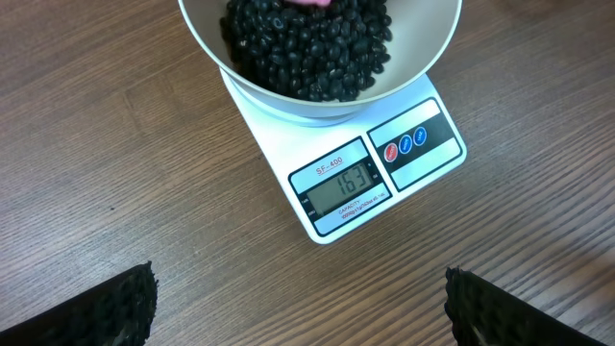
need to line up on the bowl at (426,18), how much each way
(Unit: cm)
8.0 centimeters to the right and 7.4 centimeters up.
Determine whether the white scale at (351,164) is within 10 centimeters of the end-effector fingertips.
No.
Does the TCP fall short of the bowl after 7 centimeters along its heading?
Yes.
